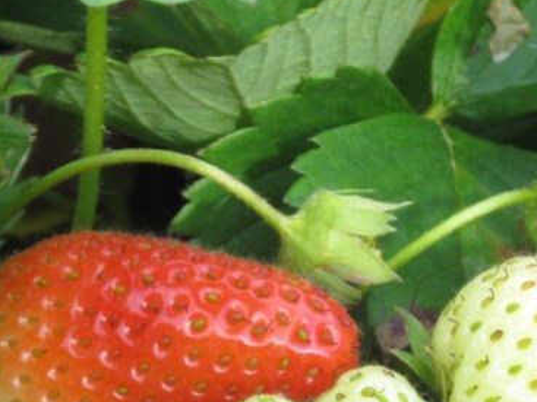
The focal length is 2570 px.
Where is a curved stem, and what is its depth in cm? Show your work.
Location: (158, 160)
Edges: (32, 183), (287, 218)
Size in the image = √((287 - 32)² + (218 - 183)²) = 257 px
Real size ≈ 2.7 cm
Distance from the camera = focal length · real size / size in the image = 2570 · 2.7 / 257 = 27.0 cm
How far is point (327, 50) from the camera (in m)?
0.29
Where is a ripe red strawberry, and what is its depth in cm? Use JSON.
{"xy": [138, 372], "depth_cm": 26.7}
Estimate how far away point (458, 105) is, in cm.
30.9
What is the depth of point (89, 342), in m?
0.27
